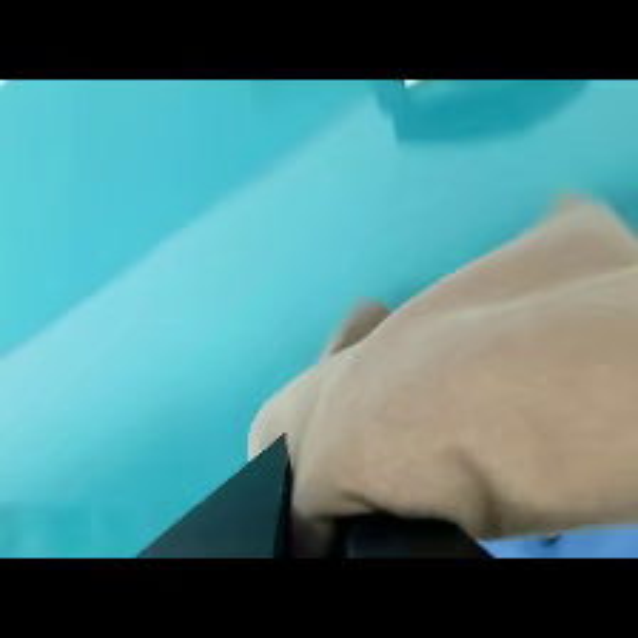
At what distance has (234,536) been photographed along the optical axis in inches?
4.34

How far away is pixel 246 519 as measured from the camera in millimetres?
118

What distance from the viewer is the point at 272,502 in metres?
0.129

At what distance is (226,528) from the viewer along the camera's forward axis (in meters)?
0.113

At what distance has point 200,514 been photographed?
0.385 feet

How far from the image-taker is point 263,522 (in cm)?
12.1

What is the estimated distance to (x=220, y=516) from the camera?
11.8cm

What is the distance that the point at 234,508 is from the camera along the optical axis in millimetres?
123

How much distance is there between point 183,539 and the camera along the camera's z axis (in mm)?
110
